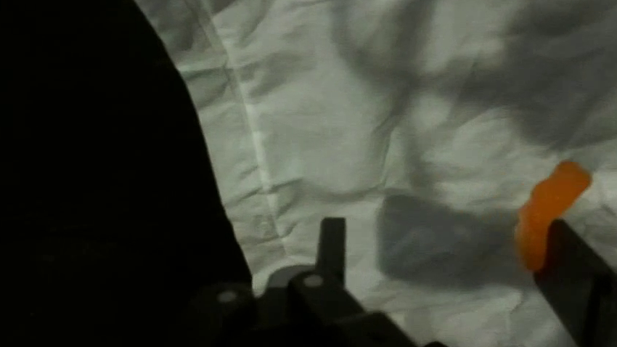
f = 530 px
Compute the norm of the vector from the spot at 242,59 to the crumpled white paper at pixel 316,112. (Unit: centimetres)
about 3 cm
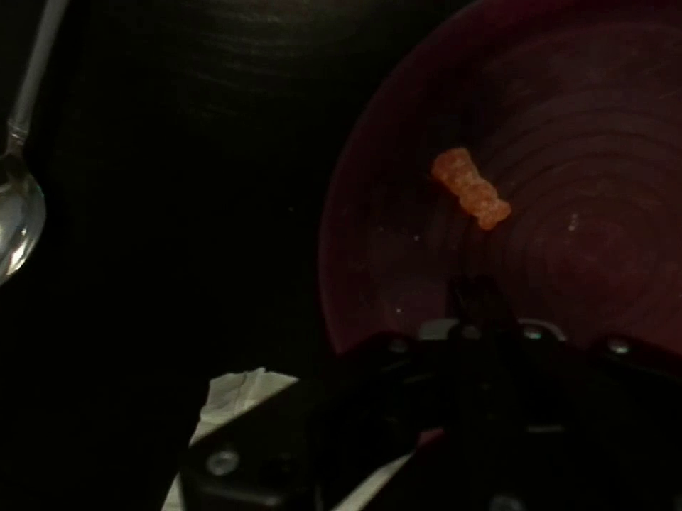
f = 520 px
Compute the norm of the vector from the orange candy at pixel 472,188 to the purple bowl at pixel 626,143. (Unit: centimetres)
about 5 cm
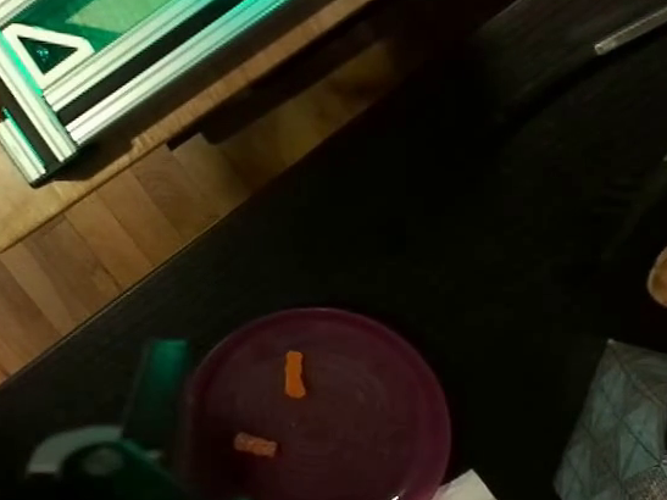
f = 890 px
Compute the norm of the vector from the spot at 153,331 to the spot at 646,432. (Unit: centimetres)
about 32 cm
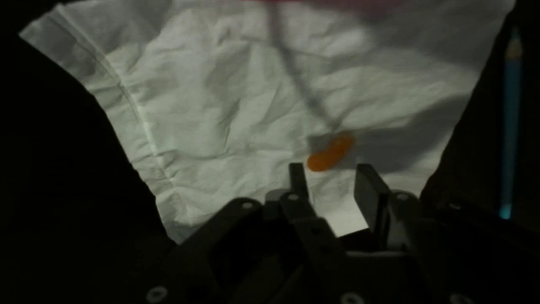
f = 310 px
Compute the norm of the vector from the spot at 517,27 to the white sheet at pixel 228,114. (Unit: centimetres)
about 15 cm
